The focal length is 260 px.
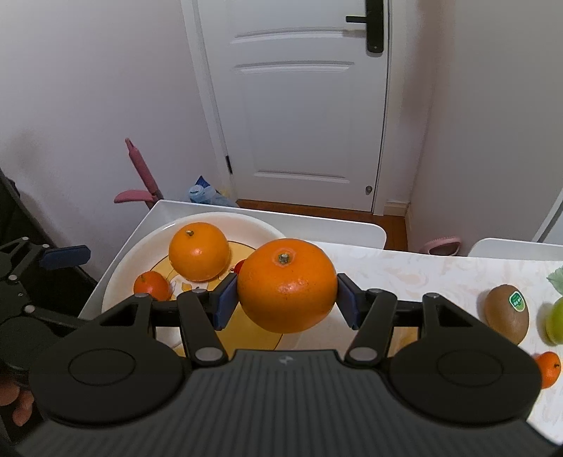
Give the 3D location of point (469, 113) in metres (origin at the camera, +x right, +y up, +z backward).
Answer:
(0.500, 0.288, -0.537)

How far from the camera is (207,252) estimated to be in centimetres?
23.1

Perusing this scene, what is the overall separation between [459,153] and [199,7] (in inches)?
44.26

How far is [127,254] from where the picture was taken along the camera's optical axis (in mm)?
245

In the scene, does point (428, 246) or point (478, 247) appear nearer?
point (478, 247)

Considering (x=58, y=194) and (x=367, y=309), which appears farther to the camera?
(x=58, y=194)

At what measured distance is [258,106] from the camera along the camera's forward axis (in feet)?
3.58

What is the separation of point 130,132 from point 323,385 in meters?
0.94

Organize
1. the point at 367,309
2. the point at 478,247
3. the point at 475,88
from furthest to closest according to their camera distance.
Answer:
1. the point at 475,88
2. the point at 478,247
3. the point at 367,309

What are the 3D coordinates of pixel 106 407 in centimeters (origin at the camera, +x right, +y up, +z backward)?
(-3.5, -3.7, -3.3)

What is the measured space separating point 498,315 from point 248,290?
22.9 centimetres

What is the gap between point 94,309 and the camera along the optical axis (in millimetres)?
202

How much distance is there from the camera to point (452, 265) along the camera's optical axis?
24.3cm

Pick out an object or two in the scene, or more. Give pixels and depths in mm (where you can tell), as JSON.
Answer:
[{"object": "table", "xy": [422, 274], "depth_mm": 242}, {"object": "green fruit", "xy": [555, 318]}]

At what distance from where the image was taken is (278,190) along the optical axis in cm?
142.9

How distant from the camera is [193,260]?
0.749ft

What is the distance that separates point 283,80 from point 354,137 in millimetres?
394

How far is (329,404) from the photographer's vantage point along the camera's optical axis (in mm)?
41
